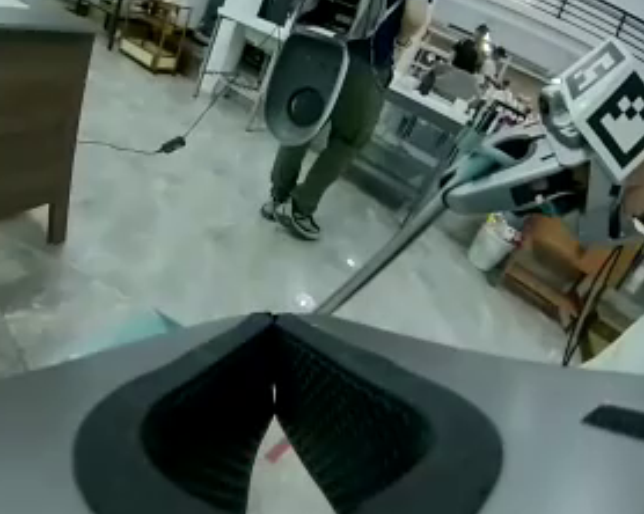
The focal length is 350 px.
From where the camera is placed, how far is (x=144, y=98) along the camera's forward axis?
214.4cm

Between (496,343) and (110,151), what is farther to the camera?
(496,343)

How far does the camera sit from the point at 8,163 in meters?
0.645

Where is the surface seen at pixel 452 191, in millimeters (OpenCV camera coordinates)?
(118, -54, 307)

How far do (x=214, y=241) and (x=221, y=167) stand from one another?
2.147 ft

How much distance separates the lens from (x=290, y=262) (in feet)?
5.078

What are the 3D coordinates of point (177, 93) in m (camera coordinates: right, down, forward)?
(-1.184, -1.297, 2.470)

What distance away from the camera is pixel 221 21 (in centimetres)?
231.7

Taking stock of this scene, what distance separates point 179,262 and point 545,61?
7.157m

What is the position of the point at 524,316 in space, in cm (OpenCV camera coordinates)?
(120.7, 40.1, 208.2)

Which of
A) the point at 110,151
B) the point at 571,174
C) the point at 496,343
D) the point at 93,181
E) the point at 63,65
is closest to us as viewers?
the point at 571,174

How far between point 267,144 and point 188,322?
5.566 ft

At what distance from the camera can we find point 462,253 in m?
2.391

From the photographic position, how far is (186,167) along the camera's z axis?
1.727 meters

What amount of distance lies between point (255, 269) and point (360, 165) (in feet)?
4.584

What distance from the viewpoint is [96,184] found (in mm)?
1308

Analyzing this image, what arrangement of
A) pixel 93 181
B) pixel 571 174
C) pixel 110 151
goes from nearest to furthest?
pixel 571 174
pixel 93 181
pixel 110 151

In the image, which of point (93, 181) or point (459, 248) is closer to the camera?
point (93, 181)

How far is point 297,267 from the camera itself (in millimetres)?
1538

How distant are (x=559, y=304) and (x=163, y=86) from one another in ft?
11.018

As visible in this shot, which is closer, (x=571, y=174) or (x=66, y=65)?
(x=571, y=174)

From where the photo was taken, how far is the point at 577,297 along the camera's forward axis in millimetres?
2258

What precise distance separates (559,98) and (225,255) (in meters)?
1.288
